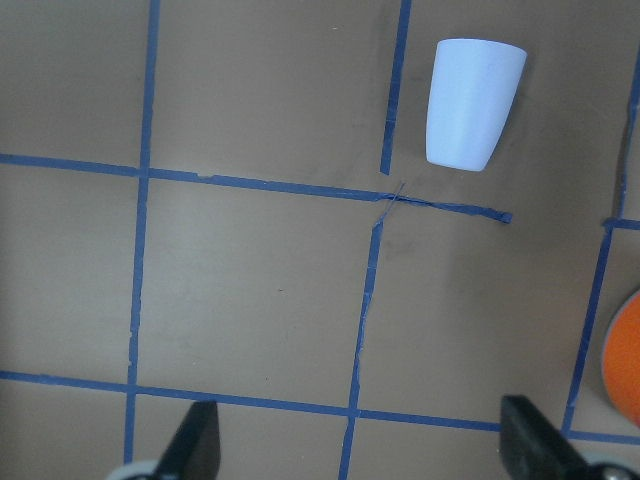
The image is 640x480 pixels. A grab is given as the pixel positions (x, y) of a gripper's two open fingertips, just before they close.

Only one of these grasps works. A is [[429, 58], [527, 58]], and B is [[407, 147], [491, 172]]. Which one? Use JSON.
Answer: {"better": "A", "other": "off_balance"}

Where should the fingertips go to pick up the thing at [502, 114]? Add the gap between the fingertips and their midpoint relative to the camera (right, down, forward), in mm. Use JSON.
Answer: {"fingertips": [[419, 101], [514, 120]], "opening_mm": 90, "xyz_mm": [135, -121, 429]}

